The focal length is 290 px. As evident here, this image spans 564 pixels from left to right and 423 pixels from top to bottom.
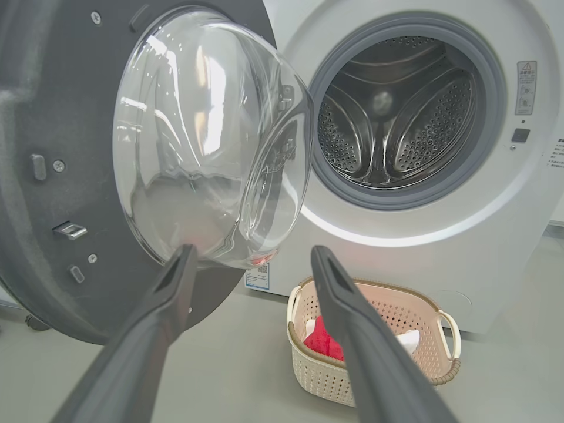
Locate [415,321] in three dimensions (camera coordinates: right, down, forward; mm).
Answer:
(258, 214, 586)

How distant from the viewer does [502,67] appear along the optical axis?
423 mm

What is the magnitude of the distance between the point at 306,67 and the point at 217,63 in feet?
0.915

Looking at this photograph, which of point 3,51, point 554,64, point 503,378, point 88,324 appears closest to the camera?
point 3,51

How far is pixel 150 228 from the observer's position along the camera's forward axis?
9.39 inches

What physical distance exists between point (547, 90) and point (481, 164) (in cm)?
13.2

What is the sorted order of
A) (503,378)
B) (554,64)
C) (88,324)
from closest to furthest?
(88,324) < (554,64) < (503,378)

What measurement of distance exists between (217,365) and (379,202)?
44.3cm

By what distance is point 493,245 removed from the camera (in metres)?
0.535

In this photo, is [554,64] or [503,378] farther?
[503,378]

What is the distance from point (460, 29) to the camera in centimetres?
40.7

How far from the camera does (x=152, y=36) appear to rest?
207mm

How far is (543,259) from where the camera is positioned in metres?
0.948

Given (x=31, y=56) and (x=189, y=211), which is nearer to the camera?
(x=31, y=56)

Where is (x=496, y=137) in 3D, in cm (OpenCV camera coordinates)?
(33.3, -11.6, 46.7)

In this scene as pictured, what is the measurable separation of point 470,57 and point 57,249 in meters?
0.541

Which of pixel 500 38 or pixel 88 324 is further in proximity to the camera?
pixel 500 38

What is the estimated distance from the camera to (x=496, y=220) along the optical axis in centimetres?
51.2

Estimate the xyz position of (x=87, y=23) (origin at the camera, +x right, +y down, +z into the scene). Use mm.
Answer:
(-120, -116, 163)

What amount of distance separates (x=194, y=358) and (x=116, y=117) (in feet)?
1.712

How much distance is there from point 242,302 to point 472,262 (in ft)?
1.610

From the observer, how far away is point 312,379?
472 mm

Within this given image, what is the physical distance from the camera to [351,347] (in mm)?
71
